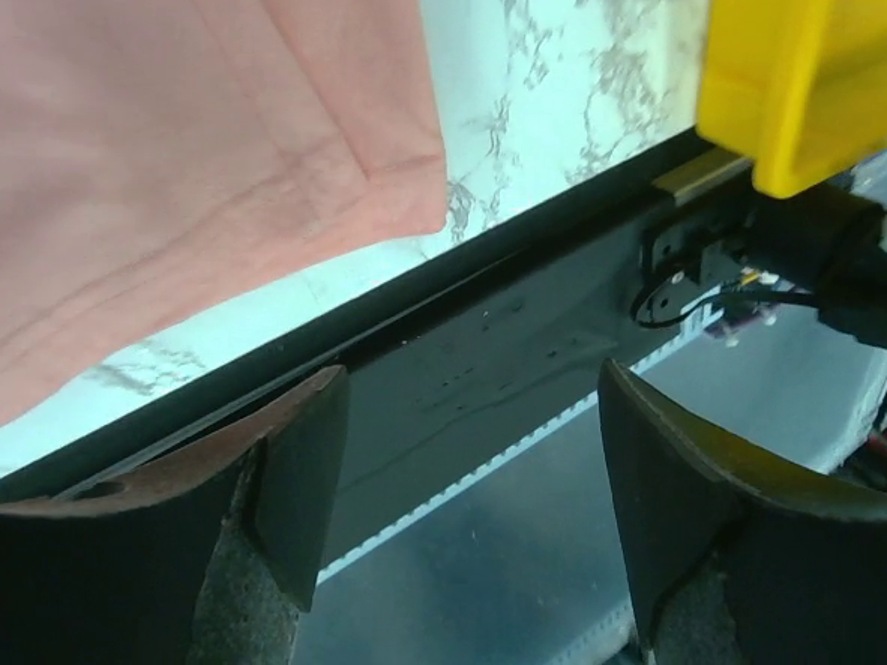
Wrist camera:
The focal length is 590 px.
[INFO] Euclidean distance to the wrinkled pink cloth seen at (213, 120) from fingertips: 4.7 inches
